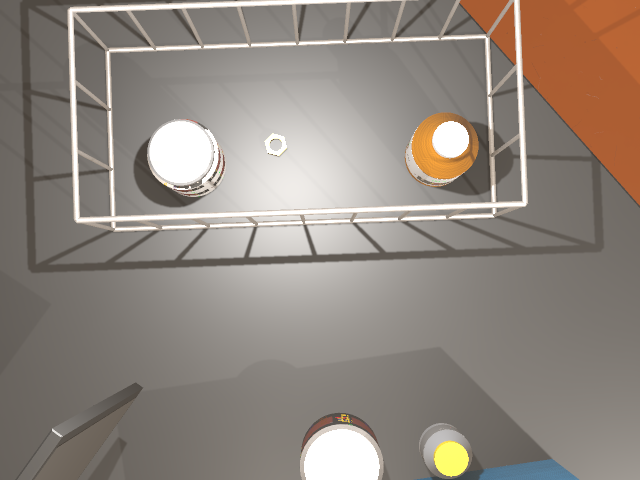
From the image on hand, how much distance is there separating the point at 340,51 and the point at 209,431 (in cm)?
38.8

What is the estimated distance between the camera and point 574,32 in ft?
6.795

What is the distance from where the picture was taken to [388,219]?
50.11 inches

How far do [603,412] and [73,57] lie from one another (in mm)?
600

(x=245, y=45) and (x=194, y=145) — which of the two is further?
(x=245, y=45)

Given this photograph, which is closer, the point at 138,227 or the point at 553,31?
the point at 138,227

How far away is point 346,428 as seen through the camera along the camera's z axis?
45.82 inches

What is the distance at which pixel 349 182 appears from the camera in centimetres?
128.0

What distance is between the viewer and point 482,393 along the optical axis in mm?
1274

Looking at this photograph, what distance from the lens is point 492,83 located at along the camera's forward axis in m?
1.283

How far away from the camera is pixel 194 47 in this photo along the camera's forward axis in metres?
1.278

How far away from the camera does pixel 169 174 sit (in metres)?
1.154

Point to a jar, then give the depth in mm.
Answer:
(186,157), 1154 mm

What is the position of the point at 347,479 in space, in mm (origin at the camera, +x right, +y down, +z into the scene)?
(24, 210, 1162)

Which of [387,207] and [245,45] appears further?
[245,45]

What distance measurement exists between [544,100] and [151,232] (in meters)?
0.401

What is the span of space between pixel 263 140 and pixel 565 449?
416mm

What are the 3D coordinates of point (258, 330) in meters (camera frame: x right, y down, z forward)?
(-0.059, 0.087, 1.275)
